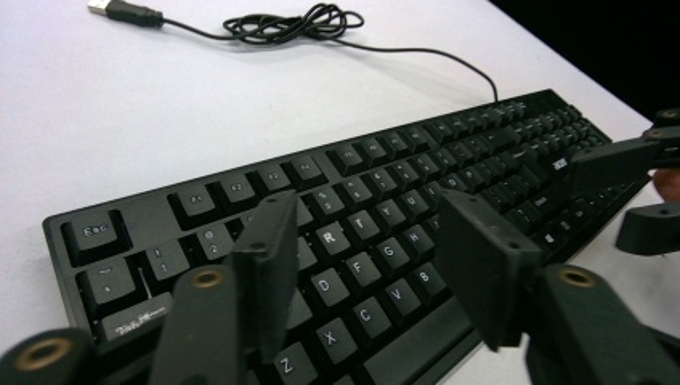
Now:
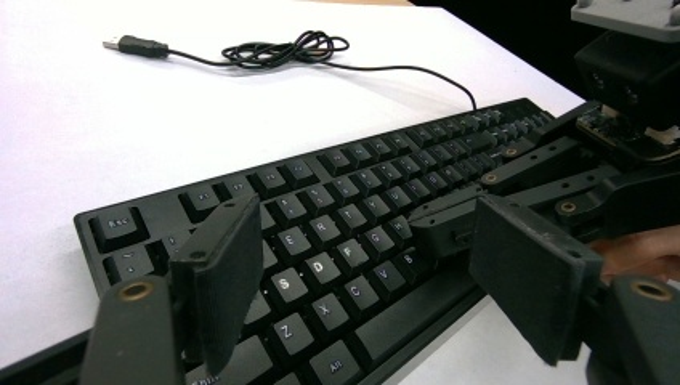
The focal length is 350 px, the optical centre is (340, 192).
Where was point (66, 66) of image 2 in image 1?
[45, 33]
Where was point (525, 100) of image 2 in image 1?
[549, 92]
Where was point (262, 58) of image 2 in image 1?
[268, 33]
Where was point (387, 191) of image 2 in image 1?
[402, 195]
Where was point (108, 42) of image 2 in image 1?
[94, 6]
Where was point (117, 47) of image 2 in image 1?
[105, 12]
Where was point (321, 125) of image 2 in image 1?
[330, 113]
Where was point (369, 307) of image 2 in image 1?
[381, 334]
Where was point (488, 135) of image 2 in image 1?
[511, 131]
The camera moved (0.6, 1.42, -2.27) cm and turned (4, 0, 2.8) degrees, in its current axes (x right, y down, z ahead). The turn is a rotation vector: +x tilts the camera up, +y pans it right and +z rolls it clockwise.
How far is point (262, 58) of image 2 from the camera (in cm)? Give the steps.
Same point in image 1: (268, 33)
Lens distortion: small
Corrected for the turn = (268, 33) rotated by (-4, 0, -2.8) degrees = (263, 65)
Shift in y = 65 - 58 = 7 px, too small to triangulate
Depth by eye ≈ 30.7 cm
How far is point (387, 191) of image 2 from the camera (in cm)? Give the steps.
Same point in image 1: (402, 195)
Lens distortion: small
Corrected for the turn = (402, 195) rotated by (-4, 0, -2.8) degrees = (403, 216)
Shift in y = 216 - 191 = 25 px
Pixels from centre = 216 - 192 = 24 px
Depth = (focal length * move down - pixels from centre * move ahead) / shift = (350 * 1.42 - 24 * (-2.27)) / 25 = (497 - (-54.48)) / 25 = 551.48 / 25 = 22.1 cm
